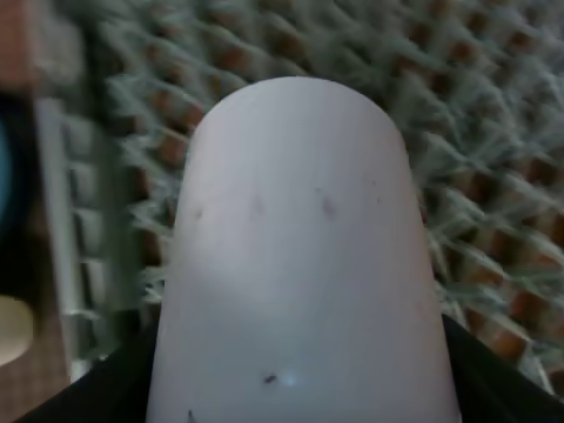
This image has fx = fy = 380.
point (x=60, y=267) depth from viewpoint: 25.8 centimeters
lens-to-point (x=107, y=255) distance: 30.1 centimeters
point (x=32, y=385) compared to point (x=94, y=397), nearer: point (x=94, y=397)
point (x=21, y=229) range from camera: 37.2 centimeters
